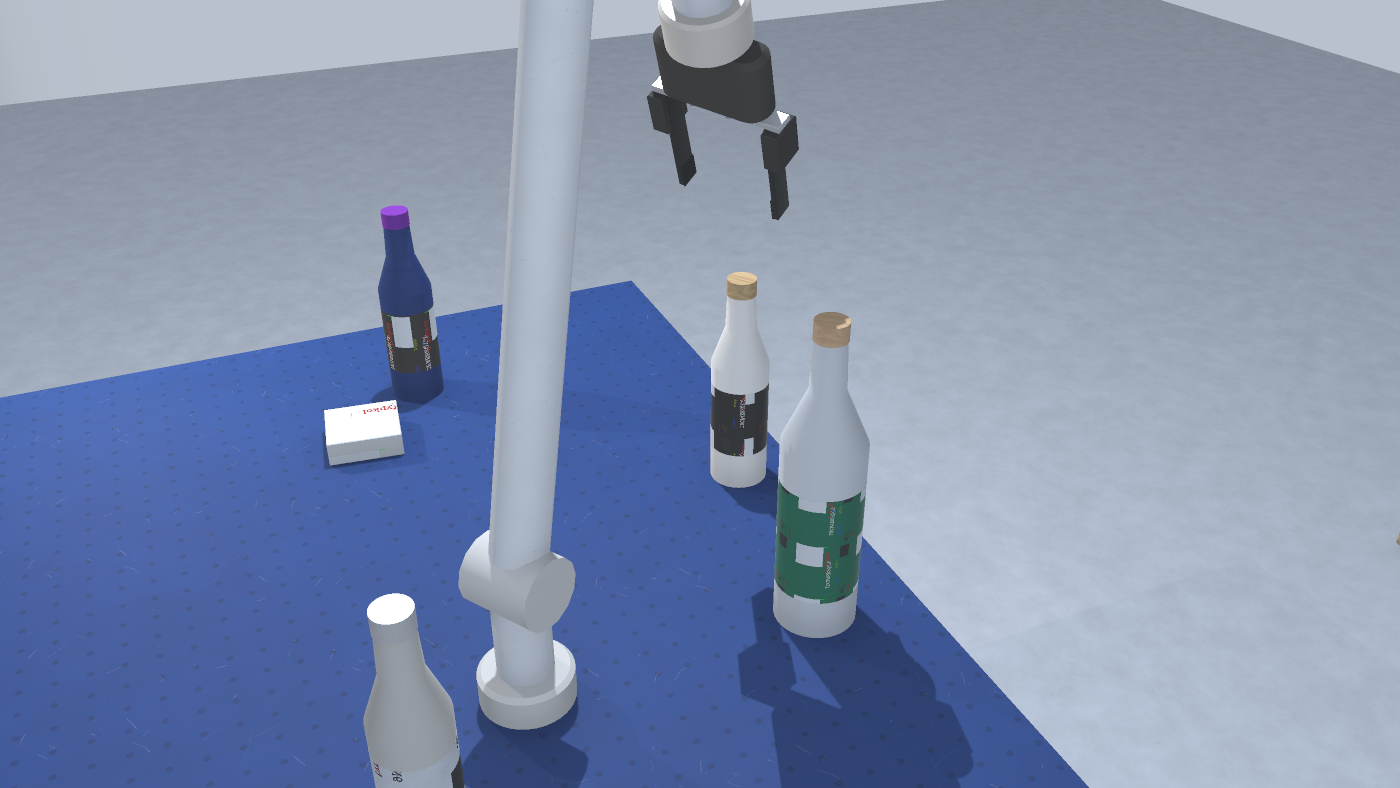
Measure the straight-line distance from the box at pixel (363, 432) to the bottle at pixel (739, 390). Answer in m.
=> roughly 0.42 m
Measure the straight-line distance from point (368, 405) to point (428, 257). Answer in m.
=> roughly 2.33 m
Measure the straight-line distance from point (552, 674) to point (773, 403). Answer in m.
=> roughly 1.95 m
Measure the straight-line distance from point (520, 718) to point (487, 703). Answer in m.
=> roughly 0.03 m
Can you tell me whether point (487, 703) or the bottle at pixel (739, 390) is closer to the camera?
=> point (487, 703)
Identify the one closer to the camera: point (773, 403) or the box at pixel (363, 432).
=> the box at pixel (363, 432)
